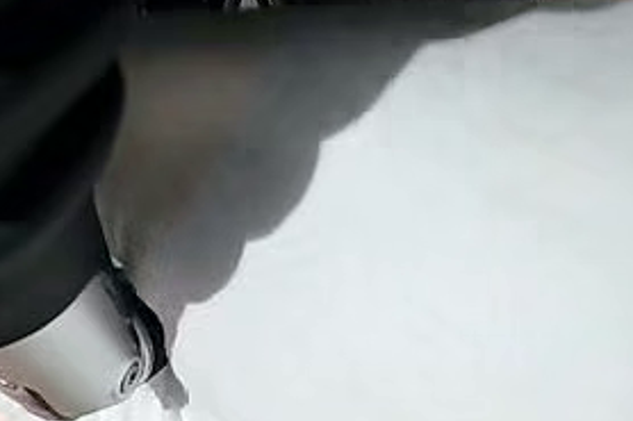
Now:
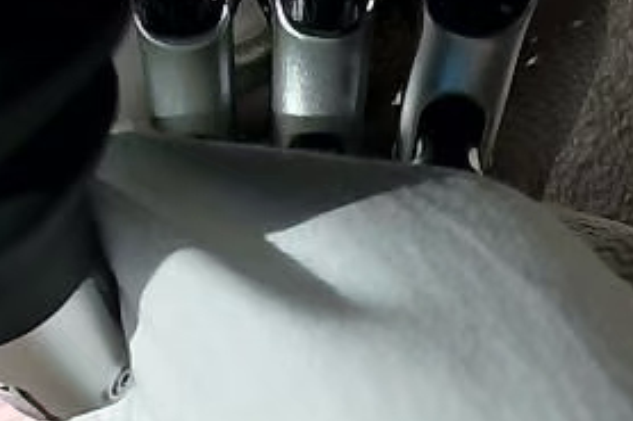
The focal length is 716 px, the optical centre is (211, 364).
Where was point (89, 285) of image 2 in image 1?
on the gripper
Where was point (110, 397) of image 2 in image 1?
on the gripper
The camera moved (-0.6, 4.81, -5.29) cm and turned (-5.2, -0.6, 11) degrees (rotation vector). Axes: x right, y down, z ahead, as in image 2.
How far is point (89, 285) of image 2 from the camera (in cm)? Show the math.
Match in image 1: it moves with the camera, so can't triangulate
Depth ~ 8.3 cm
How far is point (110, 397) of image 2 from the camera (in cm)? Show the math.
Match in image 1: it moves with the camera, so can't triangulate
Depth ~ 10.2 cm
